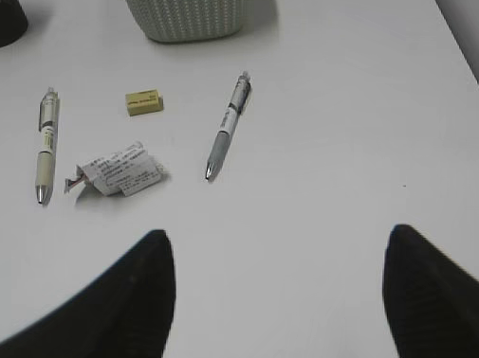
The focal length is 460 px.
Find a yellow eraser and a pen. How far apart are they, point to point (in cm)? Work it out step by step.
Yellow eraser: at (142, 102), depth ≈ 46.3 cm
Pen: at (243, 87), depth ≈ 48.3 cm
Gap in the image plane ≈ 9.9 cm
Depth gap = 48.3 − 46.3 = 2.0 cm
Straight-line distance = √(gap in the image plane² + depth gap²) = √(9.9² + 2.0²) = 10.1 cm
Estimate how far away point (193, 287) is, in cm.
35.5
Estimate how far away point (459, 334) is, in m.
0.08
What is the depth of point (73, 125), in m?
0.46
